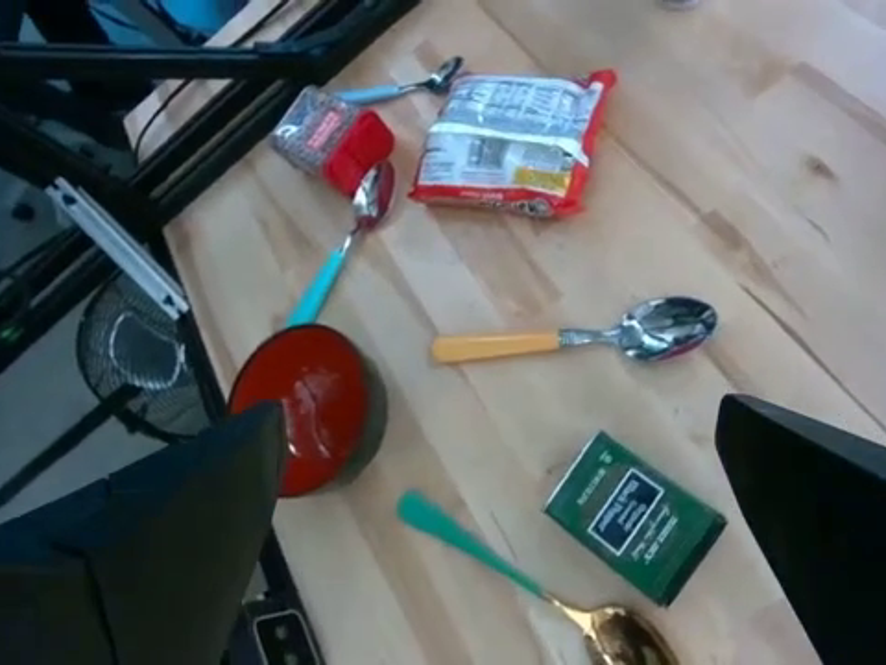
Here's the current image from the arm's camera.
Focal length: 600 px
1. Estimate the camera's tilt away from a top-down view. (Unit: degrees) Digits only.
30
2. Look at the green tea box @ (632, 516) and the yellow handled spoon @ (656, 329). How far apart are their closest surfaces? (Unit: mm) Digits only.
51
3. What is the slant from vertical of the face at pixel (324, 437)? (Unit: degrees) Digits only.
78
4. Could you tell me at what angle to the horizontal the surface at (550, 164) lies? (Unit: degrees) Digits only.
9
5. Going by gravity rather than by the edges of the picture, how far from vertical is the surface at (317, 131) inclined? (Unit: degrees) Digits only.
88
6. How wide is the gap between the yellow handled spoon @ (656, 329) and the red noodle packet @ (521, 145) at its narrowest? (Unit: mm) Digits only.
73
